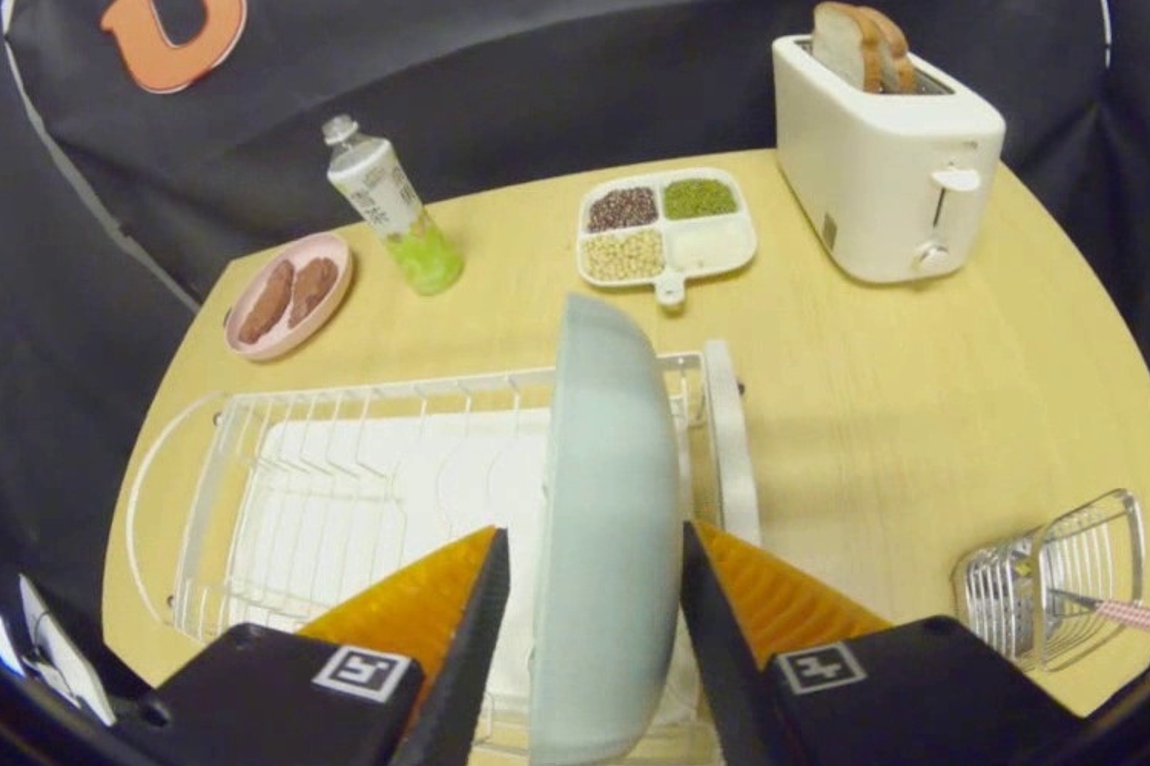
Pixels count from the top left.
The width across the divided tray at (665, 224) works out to 16.6cm.
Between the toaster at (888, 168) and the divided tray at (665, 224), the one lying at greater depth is the divided tray.
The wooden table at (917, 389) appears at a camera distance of 29.5cm.
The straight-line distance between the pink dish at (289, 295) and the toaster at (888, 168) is 61.2cm.
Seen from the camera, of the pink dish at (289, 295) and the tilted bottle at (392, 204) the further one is the pink dish.
